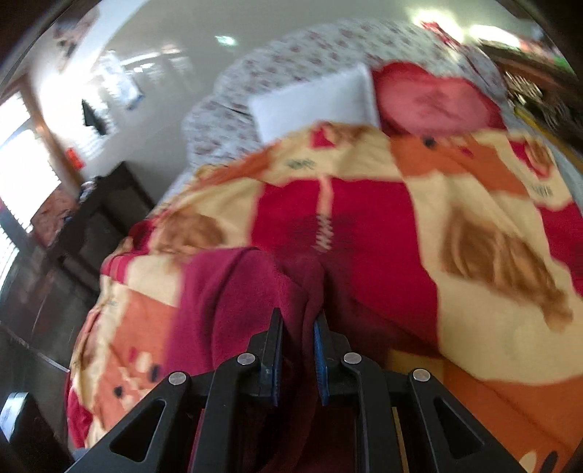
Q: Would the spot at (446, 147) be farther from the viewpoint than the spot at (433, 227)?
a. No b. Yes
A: b.
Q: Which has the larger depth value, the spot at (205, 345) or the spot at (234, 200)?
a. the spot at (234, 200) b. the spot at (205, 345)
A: a.
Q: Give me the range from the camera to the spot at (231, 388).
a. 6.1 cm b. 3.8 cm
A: a.
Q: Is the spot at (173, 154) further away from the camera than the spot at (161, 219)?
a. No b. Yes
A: b.
